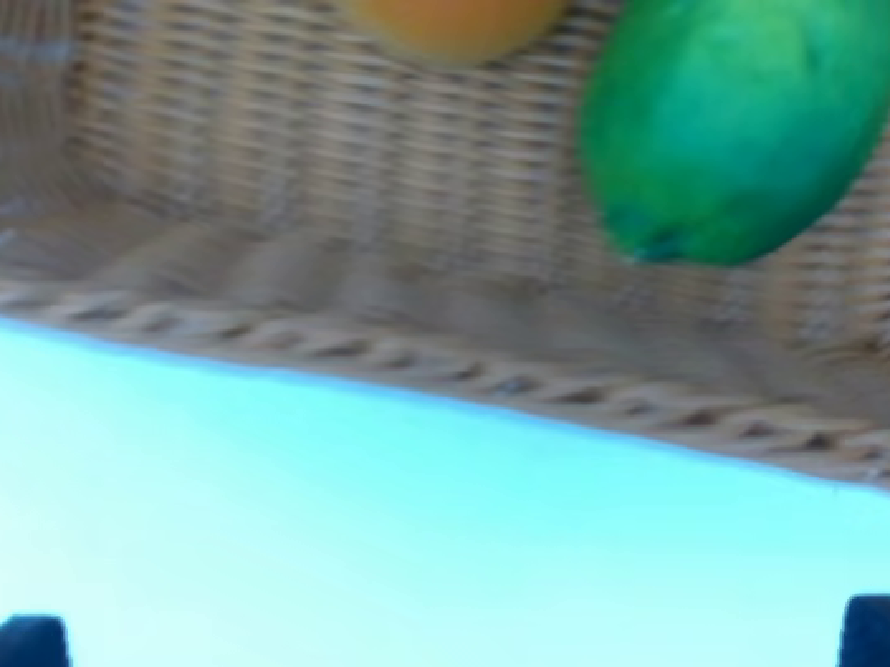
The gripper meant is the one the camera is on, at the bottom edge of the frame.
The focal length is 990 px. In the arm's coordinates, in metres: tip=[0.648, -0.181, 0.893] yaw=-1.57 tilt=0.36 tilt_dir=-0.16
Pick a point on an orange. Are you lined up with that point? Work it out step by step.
Orange: at (434, 32)
Going straight down, the gripper lands at: (404, 496)
Error right in the picture ≈ 0.006 m
Error up in the picture ≈ 0.110 m
Picture right, in the arm's axes = (cos(yaw), sin(yaw)) = (cos(-1.57), sin(-1.57)) = (0.001, -1.000)
Picture up, in the arm's axes = (-sin(yaw), cos(yaw)) = (1.000, 0.001)
Move = error right × picture right + error up × picture up = 0.006 × (0.001, -1.000) + 0.110 × (1.000, 0.001) = (0.110, -0.006) m
Target = tip + move = (0.648, -0.181) + (0.110, -0.006) = (0.758, -0.187) m
Length of the move = √(0.110² + (-0.006)²) = 0.110 m
Lined up (within 0.02 m)? 0.110 ≥ 0.02, so no
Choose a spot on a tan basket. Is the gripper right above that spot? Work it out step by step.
Tan basket: at (202, 177)
Going straight down, the gripper lands at: (404, 496)
Error right in the picture ≈ -0.052 m
Error up in the picture ≈ 0.085 m
Picture right, in the arm's axes = (cos(yaw), sin(yaw)) = (cos(-1.57), sin(-1.57)) = (0.001, -1.000)
Picture up, in the arm's axes = (-sin(yaw), cos(yaw)) = (1.000, 0.001)
Move = error right × picture right + error up × picture up = -0.052 × (0.001, -1.000) + 0.085 × (1.000, 0.001) = (0.085, 0.052) m
Target = tip + move = (0.648, -0.181) + (0.085, 0.052) = (0.733, -0.129) m
Length of the move = √(0.085² + 0.052²) = 0.100 m
Lined up (within 0.02 m)? 0.100 ≥ 0.02, so no
